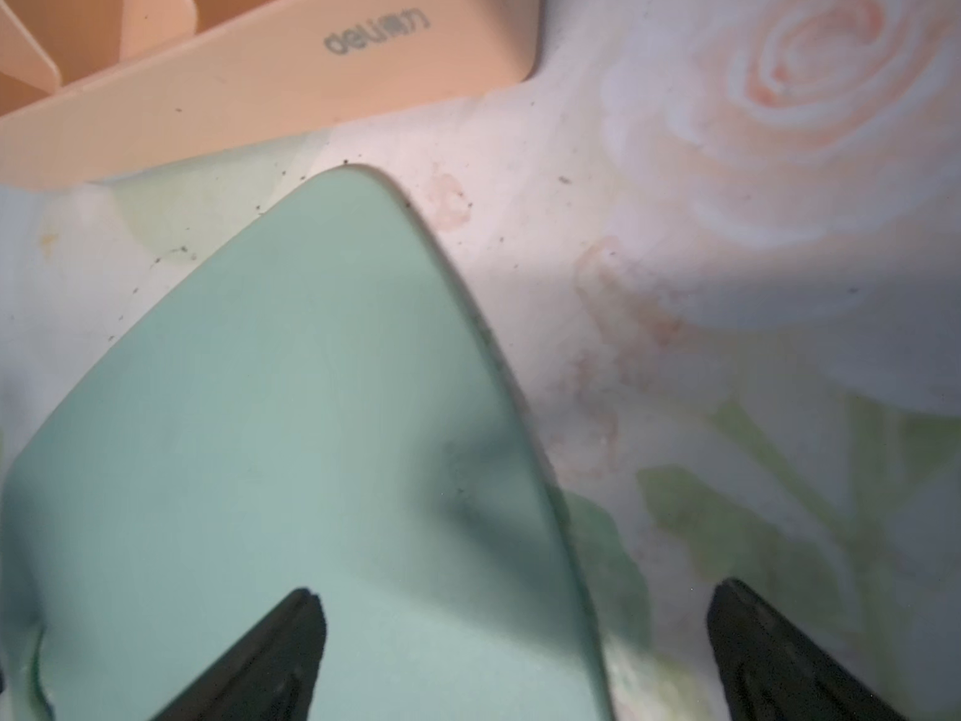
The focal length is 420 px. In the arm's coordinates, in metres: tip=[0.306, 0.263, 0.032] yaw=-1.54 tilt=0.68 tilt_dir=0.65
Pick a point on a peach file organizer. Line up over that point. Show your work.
Peach file organizer: pixel (72, 79)
Going straight down, the gripper lands at: (535, 564)
Offset right in the picture: about -0.155 m
Offset up in the picture: about 0.145 m
Picture right, in the arm's axes = (cos(yaw), sin(yaw)) = (cos(-1.54), sin(-1.54)) = (0.031, -1.000)
Picture up, in the arm's axes = (-sin(yaw), cos(yaw)) = (1.000, 0.031)
Move = offset right * picture right + offset up * picture up = -0.155 * (0.031, -1.000) + 0.145 * (1.000, 0.031) = (0.140, 0.159) m
Target = tip + move = (0.306, 0.263) + (0.140, 0.159) = (0.446, 0.422) m
Length of the move = sqrt(0.140^2 + 0.159^2) = 0.212 m
Already lined up (within 0.02 m)? 0.212 >= 0.02, so no
